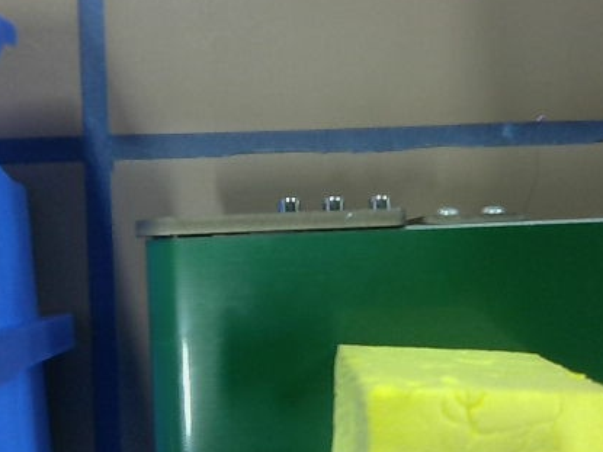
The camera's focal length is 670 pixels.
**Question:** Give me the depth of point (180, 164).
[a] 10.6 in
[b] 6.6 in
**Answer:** a

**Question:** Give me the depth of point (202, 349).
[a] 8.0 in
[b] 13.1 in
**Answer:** a

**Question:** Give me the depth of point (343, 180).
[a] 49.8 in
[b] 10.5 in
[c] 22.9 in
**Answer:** b

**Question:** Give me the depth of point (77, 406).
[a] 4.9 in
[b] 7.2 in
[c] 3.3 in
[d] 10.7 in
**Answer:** d

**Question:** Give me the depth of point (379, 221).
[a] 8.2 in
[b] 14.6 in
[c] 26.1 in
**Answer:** a

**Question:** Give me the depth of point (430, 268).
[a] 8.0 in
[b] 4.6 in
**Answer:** a

